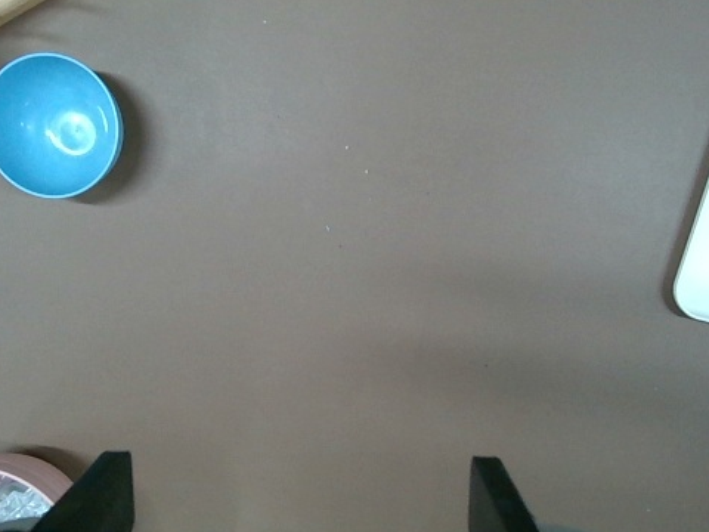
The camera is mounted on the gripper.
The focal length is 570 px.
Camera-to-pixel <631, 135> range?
Close to 0.593 m.
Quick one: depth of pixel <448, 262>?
It's roughly 0.611 m from the lens.
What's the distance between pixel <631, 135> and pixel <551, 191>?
About 0.098 m apart.
